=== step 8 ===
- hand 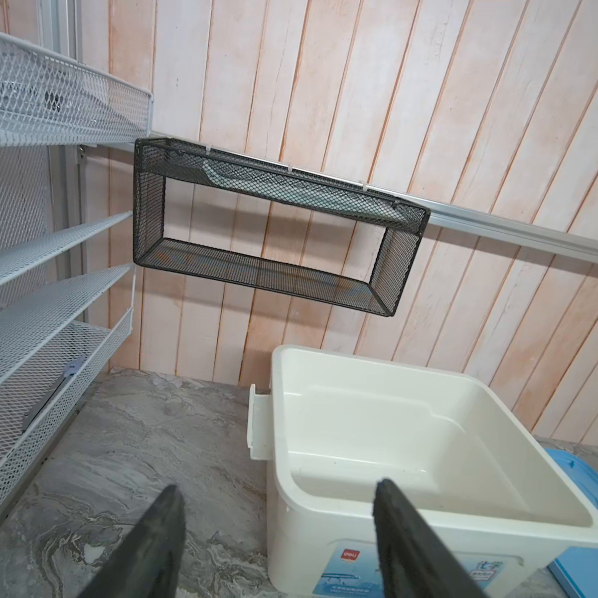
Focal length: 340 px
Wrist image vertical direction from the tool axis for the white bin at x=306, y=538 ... down
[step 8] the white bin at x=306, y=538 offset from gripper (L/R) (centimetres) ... 2.9 right
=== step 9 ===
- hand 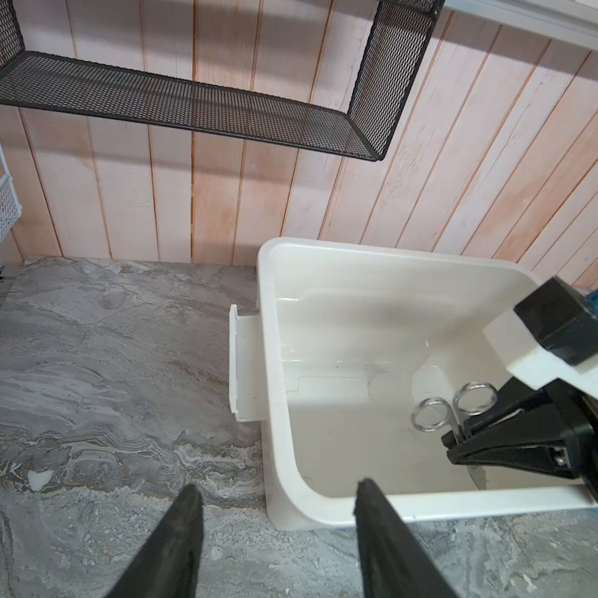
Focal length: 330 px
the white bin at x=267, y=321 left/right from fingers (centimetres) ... 0.5 left
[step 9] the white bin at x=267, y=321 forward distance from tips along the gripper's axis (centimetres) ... 18.3
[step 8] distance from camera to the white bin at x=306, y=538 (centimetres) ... 30.8
